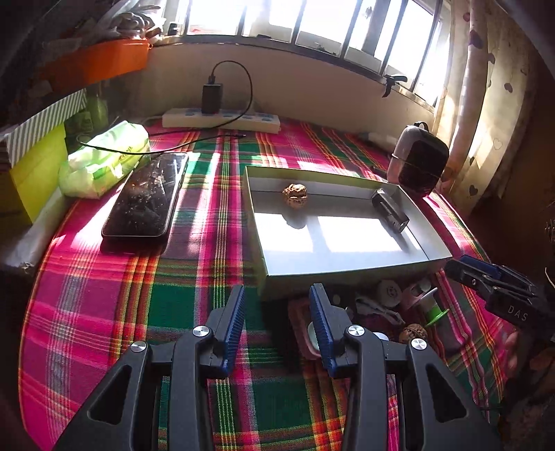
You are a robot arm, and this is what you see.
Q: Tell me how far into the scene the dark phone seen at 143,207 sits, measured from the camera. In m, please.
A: 0.192 metres.
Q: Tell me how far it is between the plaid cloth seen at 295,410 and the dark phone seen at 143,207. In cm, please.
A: 23.0 centimetres.
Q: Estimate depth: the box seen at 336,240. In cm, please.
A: 22.9 centimetres.
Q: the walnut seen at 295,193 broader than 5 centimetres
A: No.
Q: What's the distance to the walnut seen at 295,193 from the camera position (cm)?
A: 23.5 centimetres.
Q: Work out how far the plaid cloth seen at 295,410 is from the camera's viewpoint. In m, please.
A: 0.110 metres.
